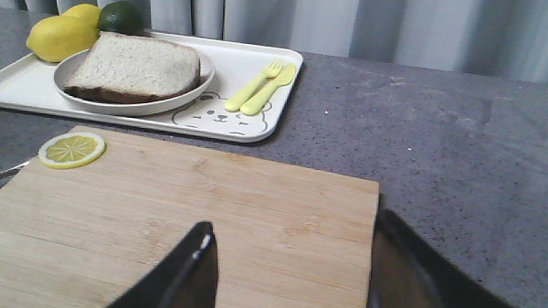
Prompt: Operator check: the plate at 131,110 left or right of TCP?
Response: left

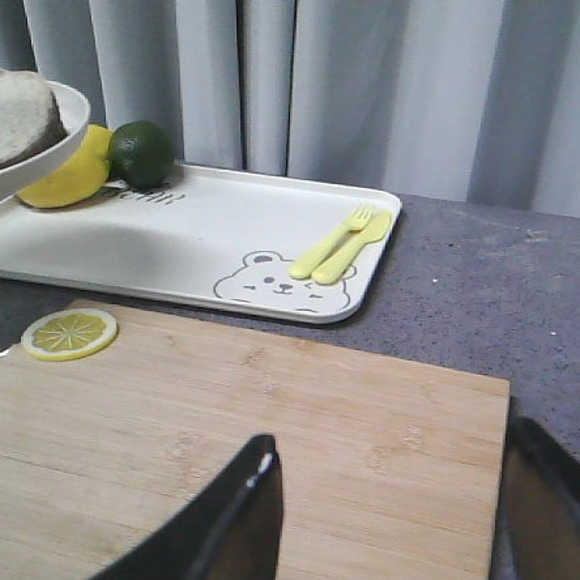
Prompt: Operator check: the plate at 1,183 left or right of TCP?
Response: left

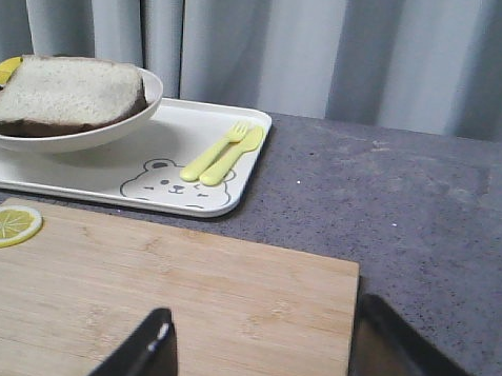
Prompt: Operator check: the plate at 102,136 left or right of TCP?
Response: left

